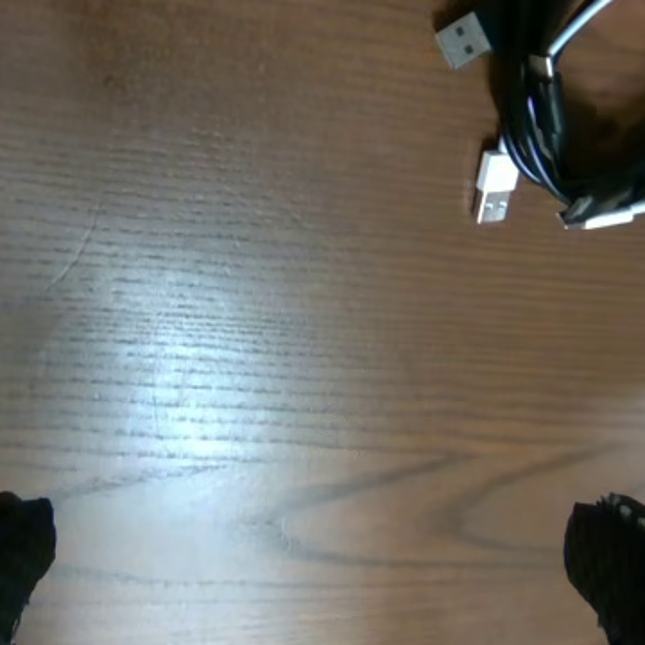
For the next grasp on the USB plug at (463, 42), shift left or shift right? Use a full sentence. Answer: The lateral correction needed for the USB plug at (463, 42) is to the right.
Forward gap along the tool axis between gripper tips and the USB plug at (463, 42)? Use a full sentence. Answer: Along where the gripper points, the separation between its tips and the USB plug at (463, 42) is 13 cm.
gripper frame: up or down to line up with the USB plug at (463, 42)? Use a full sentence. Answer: To aim directly at the USB plug at (463, 42), the end effector must shift, in its own frame, up.
